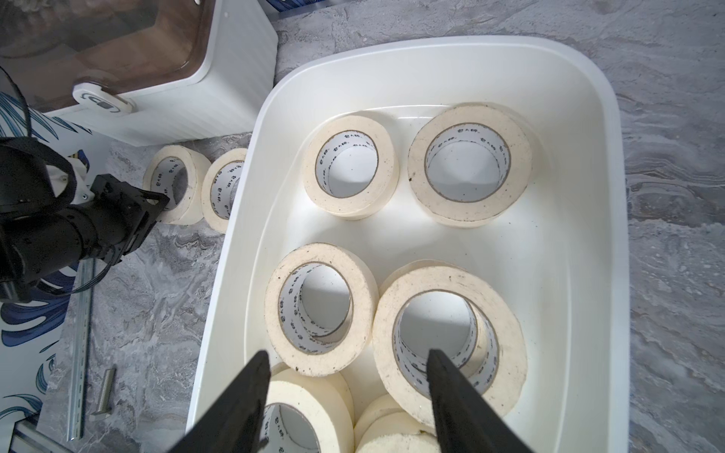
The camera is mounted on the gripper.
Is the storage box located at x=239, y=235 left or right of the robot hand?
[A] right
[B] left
B
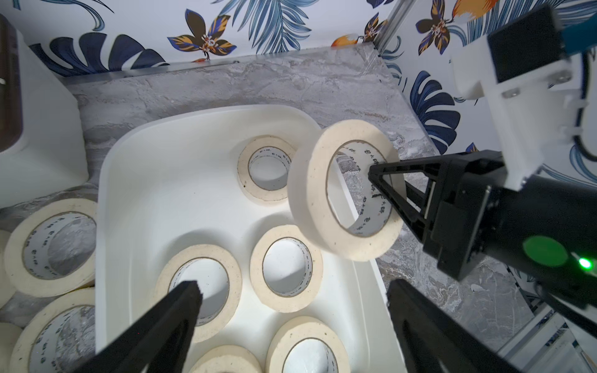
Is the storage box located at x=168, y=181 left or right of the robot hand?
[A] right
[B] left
B
